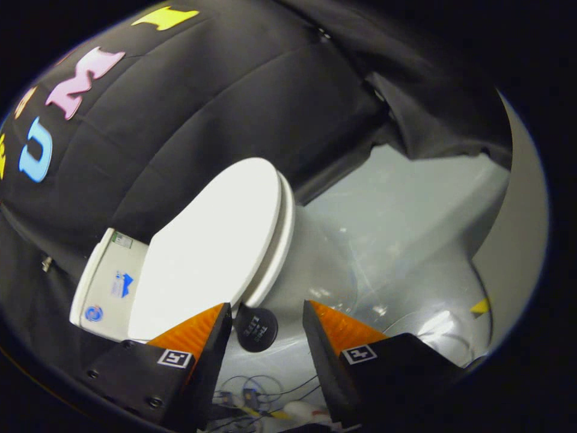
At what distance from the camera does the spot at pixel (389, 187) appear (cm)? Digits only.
62.3
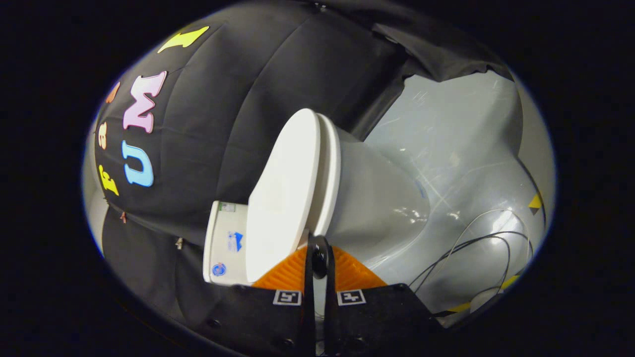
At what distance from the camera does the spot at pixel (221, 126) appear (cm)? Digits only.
57.6
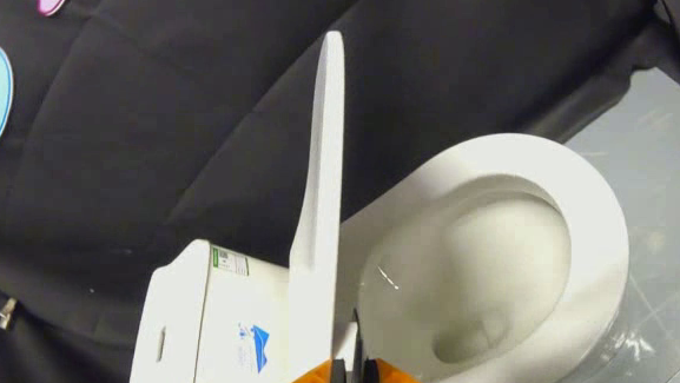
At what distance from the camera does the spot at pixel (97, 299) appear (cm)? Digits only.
104.2
